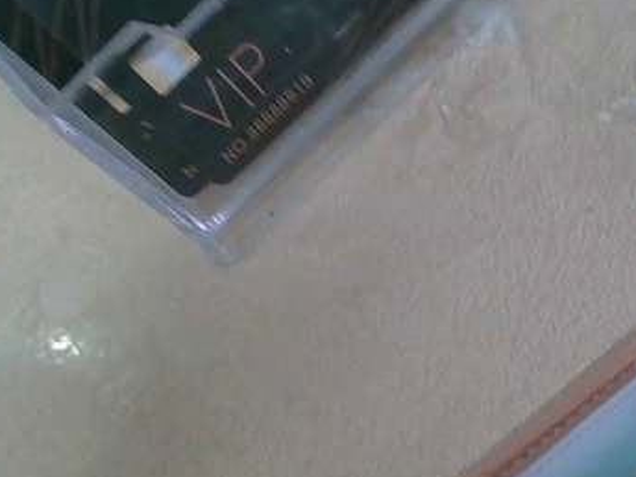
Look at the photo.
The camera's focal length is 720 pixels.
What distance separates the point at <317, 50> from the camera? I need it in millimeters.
From where the picture was taken, the point at <317, 50> is about 151 mm away.

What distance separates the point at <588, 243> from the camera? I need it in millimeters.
From where the picture was taken, the point at <588, 243> is about 134 mm away.

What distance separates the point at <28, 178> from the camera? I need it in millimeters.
From where the picture was taken, the point at <28, 178> is about 195 mm away.

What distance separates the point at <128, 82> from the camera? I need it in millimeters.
From where the picture was taken, the point at <128, 82> is about 144 mm away.

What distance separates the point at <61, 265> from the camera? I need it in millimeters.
From where the picture was taken, the point at <61, 265> is about 182 mm away.

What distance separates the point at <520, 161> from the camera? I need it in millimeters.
From where the picture was taken, the point at <520, 161> is about 144 mm away.

